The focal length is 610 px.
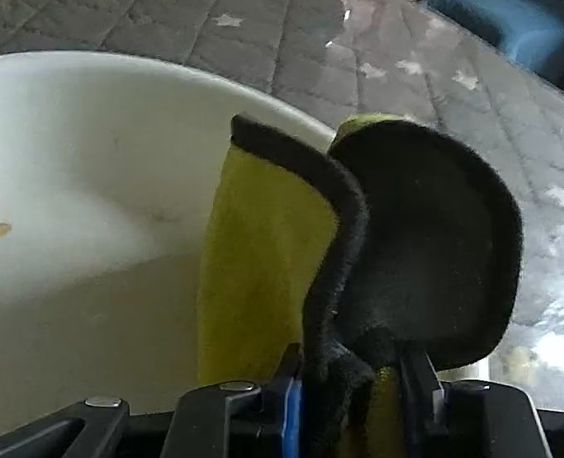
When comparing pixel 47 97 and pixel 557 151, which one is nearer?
pixel 47 97

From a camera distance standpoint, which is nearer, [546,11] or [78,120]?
[78,120]

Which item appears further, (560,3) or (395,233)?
(560,3)

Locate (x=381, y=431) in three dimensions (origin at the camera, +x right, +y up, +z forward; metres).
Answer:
(0.017, -0.036, 0.105)

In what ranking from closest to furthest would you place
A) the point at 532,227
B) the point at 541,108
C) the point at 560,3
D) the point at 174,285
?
the point at 174,285 → the point at 532,227 → the point at 541,108 → the point at 560,3

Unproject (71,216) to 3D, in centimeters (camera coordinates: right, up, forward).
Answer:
(-8.0, 0.4, 22.6)

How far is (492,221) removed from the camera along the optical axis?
0.436 ft

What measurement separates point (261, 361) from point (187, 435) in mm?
62

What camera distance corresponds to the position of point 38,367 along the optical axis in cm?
17.4

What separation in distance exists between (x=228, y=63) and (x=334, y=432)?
0.30m

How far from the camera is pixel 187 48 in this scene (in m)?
0.37

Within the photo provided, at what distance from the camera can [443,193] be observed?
13.4 cm

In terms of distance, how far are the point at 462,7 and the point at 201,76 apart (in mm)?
1026

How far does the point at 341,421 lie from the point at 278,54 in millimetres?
326

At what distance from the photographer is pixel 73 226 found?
22.2 cm

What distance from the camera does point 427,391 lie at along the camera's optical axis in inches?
3.82

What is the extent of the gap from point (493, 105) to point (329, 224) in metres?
0.35

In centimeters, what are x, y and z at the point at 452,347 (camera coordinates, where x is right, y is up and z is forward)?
(3.5, -2.5, 12.5)

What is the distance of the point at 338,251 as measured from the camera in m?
0.12

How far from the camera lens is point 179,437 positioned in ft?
0.25

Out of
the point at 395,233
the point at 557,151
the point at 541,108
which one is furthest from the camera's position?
the point at 541,108

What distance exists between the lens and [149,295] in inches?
8.21

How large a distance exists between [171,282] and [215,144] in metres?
0.07
